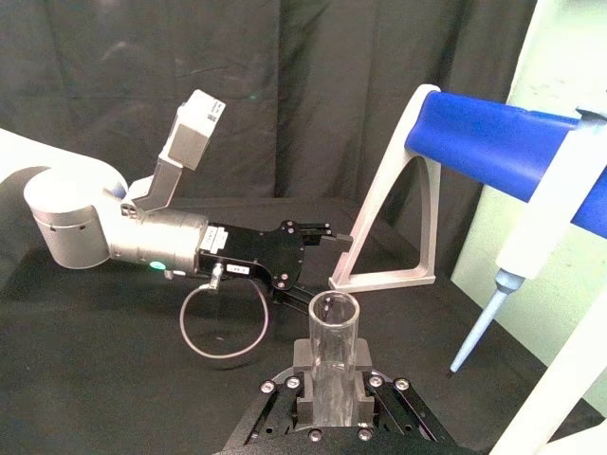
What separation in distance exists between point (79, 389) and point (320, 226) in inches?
10.75

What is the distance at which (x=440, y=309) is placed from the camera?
50.7cm

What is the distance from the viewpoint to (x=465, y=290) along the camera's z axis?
946mm

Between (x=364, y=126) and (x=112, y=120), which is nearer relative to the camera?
(x=112, y=120)

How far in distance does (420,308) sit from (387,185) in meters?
0.178

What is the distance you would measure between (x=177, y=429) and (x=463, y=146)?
363 mm

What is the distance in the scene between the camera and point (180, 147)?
0.259 m

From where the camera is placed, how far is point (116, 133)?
699mm

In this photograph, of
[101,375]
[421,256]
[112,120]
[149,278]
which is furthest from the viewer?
[112,120]

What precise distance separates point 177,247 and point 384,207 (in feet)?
2.128

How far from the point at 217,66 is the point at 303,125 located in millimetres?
201

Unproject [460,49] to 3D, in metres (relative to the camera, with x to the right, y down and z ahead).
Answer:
(0.315, -0.358, 0.741)

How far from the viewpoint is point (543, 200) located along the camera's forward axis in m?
0.251

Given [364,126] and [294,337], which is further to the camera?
[364,126]

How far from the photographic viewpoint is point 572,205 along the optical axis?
24.8 cm

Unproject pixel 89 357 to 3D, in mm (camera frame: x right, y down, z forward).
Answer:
(-210, 128, 366)

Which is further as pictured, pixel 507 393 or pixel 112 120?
pixel 112 120

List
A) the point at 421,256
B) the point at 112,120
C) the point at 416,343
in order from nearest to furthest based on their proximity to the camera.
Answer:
the point at 416,343 < the point at 421,256 < the point at 112,120

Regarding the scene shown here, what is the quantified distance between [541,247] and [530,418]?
120 mm

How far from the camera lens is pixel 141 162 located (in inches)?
28.84

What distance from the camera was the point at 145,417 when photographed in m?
0.315

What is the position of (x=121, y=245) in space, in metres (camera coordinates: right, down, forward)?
(-0.160, 0.016, 0.330)

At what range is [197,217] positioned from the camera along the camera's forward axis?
35.3cm
